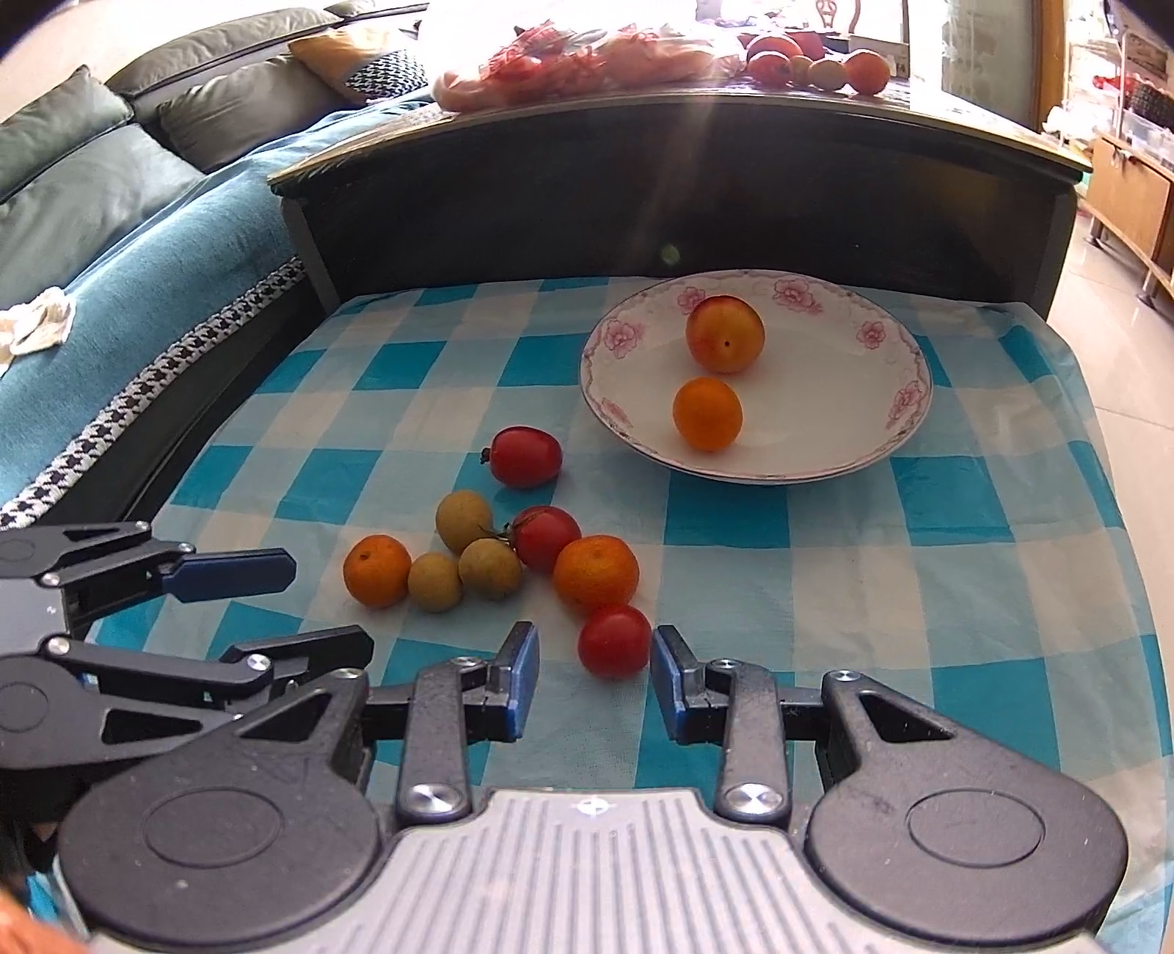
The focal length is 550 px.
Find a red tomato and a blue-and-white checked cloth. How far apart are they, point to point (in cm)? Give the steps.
Red tomato: at (617, 634), depth ~ 19.3 cm
Blue-and-white checked cloth: at (968, 571), depth ~ 19.6 cm
Gap across the image ~ 15.5 cm
Depth gap = 19.6 - 19.3 = 0.3 cm
Total distance = sqrt(gap across the image**2 + depth gap**2) = sqrt(15.5**2 + 0.3**2) = 15.5 cm
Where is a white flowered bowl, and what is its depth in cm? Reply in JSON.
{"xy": [837, 389], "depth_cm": 27.1}
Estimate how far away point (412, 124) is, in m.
0.355
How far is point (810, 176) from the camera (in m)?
0.287
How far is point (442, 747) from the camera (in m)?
0.067
